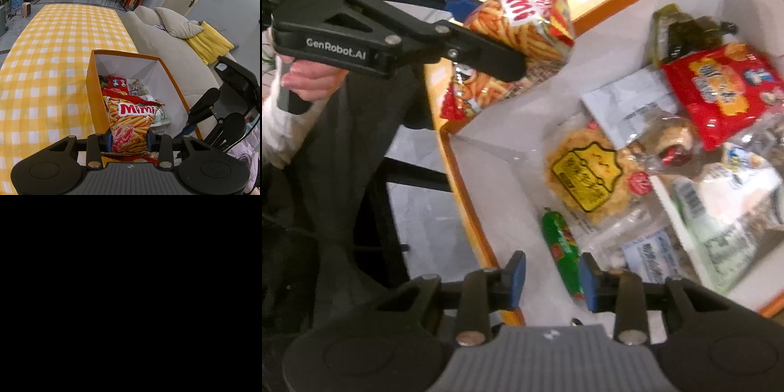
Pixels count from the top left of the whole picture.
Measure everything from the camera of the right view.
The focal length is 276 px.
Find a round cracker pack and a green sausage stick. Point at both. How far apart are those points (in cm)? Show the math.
Round cracker pack: pixel (586, 174), depth ≈ 23.5 cm
Green sausage stick: pixel (562, 246), depth ≈ 23.9 cm
Gap in the image plane ≈ 6.6 cm
Depth gap = 23.9 - 23.5 = 0.4 cm
Total distance = √(gap in the image plane² + depth gap²) = √(6.6² + 0.4²) = 6.6 cm
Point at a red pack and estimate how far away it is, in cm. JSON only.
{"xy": [729, 90], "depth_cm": 18.8}
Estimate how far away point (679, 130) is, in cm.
20.4
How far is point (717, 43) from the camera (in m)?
0.190
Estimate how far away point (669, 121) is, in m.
0.212
